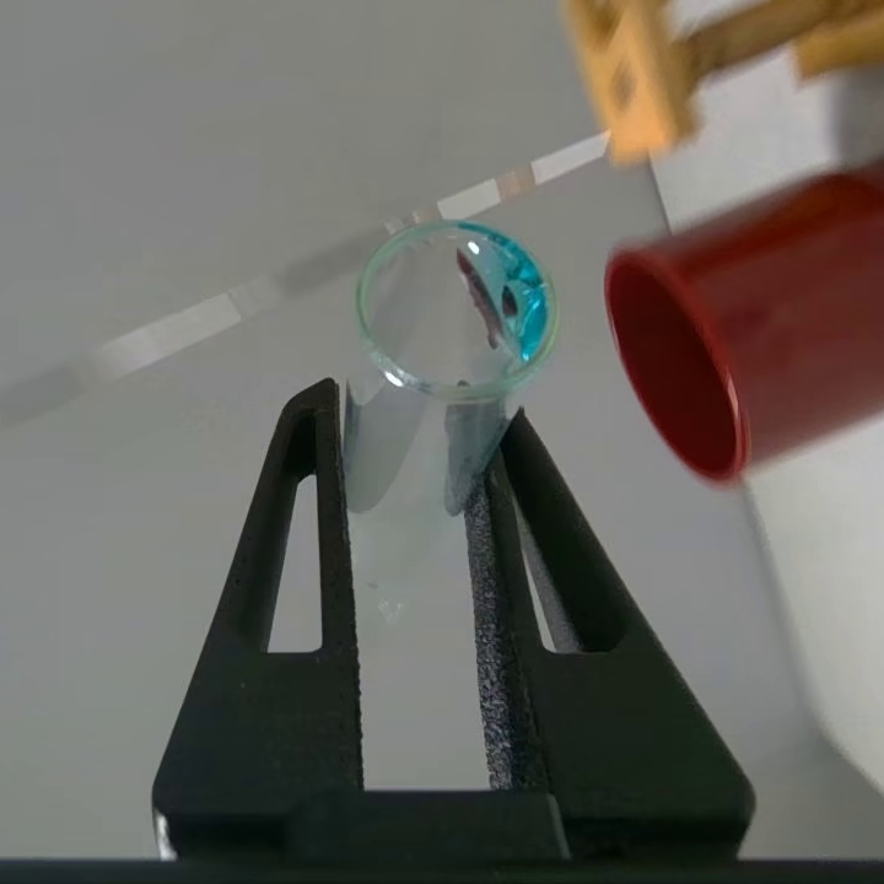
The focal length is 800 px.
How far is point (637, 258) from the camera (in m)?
0.241
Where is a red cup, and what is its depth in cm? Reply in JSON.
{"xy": [799, 311], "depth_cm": 21.3}
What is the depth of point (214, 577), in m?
0.464
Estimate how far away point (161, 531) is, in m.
0.453
